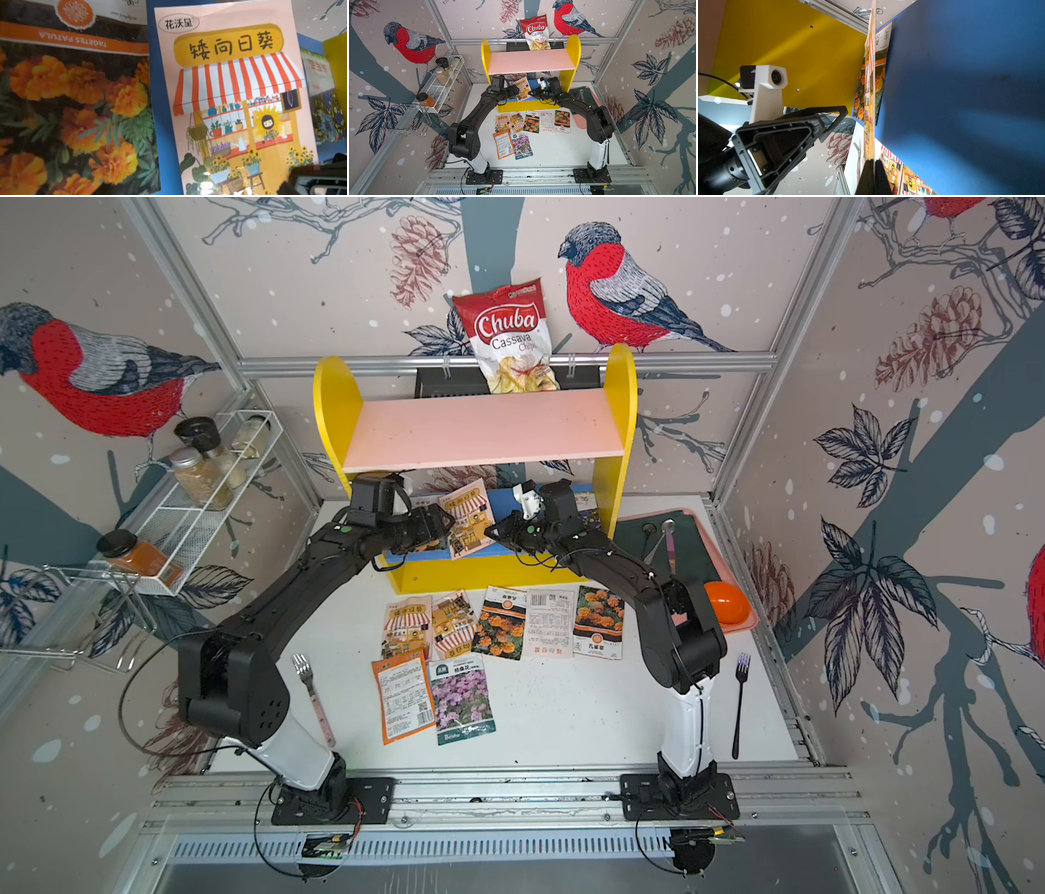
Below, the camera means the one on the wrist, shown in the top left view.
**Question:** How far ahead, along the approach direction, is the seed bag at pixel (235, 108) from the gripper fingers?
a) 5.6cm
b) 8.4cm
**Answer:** a

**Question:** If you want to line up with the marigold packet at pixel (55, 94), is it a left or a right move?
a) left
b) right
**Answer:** a

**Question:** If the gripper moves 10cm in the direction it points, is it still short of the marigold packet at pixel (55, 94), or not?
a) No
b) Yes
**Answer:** a

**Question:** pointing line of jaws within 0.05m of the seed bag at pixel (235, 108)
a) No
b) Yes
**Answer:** b

